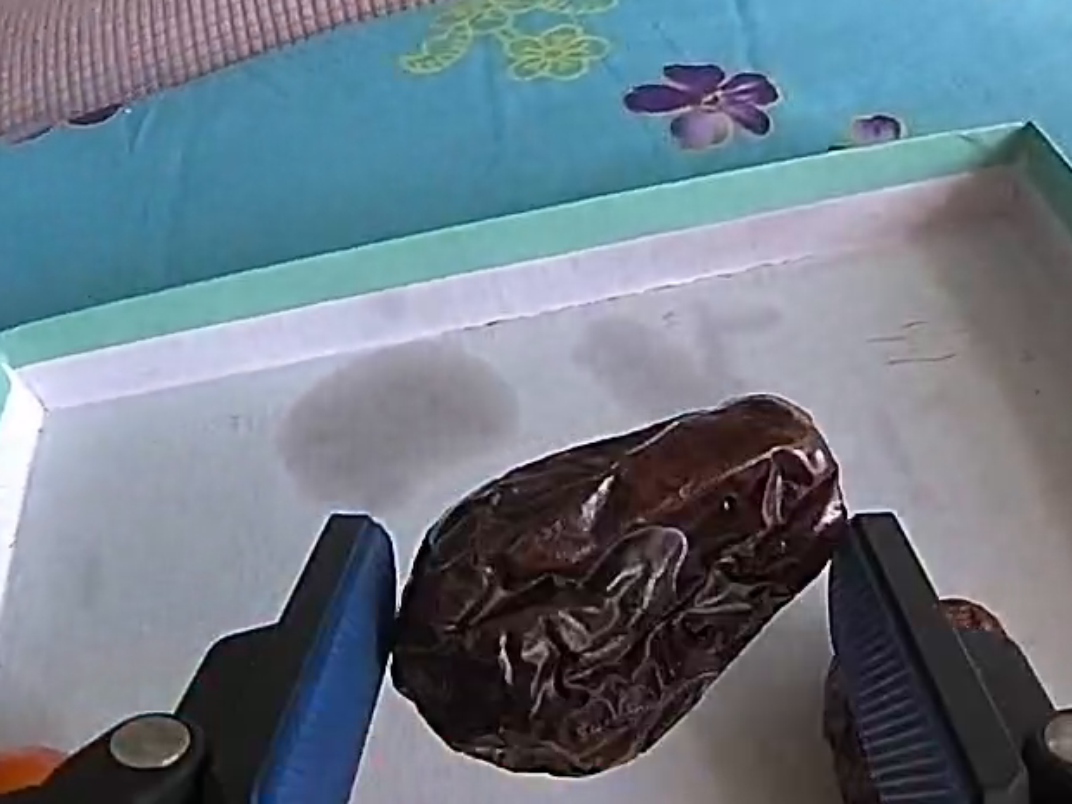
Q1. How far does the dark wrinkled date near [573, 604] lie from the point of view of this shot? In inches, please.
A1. Roughly 4.1 inches.

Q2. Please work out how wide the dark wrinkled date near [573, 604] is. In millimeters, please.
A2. Roughly 32 millimeters.

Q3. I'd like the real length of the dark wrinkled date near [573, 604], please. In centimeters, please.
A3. Roughly 5.4 centimeters.

